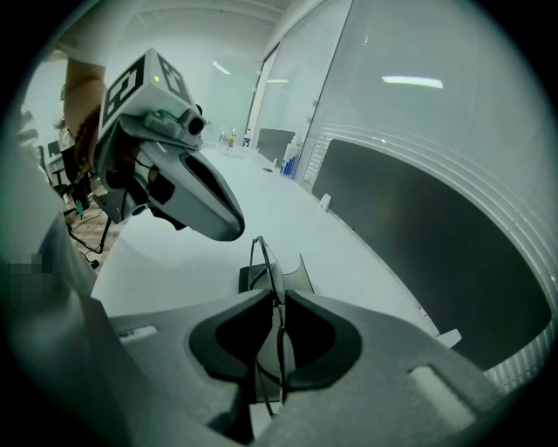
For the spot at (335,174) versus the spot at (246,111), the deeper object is the spot at (246,111).
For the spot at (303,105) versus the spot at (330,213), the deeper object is the spot at (303,105).
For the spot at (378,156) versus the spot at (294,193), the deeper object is the spot at (294,193).
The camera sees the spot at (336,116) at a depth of 418 mm.
